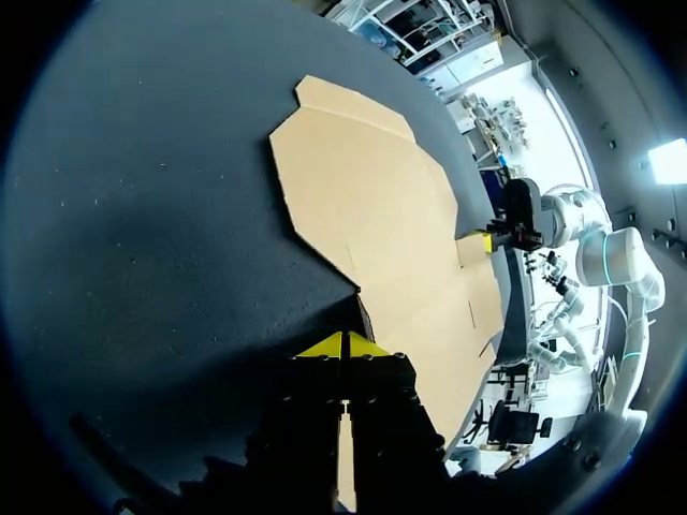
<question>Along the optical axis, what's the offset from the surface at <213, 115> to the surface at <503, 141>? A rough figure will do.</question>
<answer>About 316cm.</answer>
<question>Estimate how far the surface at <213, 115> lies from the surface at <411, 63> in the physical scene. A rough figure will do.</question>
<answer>About 381cm.</answer>
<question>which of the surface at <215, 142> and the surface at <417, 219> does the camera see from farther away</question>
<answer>The surface at <417, 219>.</answer>
